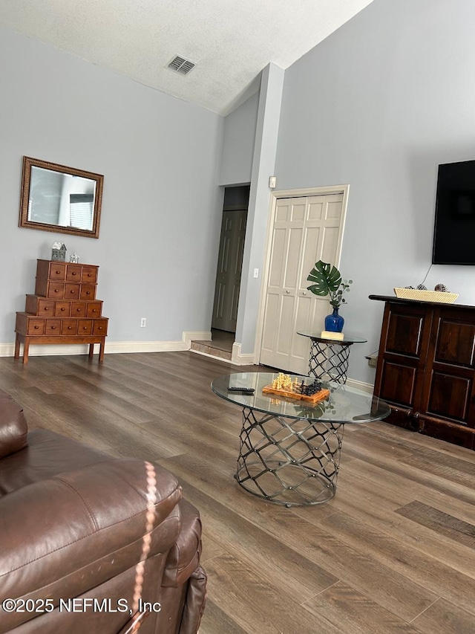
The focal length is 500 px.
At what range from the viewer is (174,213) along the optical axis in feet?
21.9

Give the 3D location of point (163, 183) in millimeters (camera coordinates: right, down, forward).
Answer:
(-968, -1751, 6508)

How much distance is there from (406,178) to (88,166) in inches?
139

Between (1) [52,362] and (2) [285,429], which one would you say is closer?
(2) [285,429]

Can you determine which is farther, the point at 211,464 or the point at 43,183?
the point at 43,183

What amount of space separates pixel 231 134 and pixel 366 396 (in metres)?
5.10

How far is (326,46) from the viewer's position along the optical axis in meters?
5.68

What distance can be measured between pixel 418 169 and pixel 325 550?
390cm

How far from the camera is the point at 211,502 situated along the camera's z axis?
242cm

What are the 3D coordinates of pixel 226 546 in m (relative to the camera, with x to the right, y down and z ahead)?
(-0.04, 0.94, 2.04)

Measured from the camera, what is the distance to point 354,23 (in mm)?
5406

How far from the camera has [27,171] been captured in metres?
5.29

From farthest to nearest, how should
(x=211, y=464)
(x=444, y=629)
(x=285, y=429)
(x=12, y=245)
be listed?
(x=12, y=245) → (x=285, y=429) → (x=211, y=464) → (x=444, y=629)

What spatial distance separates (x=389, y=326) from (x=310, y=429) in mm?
1217

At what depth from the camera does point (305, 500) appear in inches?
100

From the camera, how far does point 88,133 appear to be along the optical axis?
18.9ft

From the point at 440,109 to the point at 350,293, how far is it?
1.97 meters

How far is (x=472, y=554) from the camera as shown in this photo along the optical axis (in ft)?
7.14

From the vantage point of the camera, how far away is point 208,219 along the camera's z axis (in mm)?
7086

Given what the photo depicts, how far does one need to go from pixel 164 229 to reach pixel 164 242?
175 millimetres

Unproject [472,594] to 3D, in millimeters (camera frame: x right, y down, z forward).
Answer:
(886, 1044, 1872)

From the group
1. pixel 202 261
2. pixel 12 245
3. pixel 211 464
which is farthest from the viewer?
pixel 202 261

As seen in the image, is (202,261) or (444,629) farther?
(202,261)
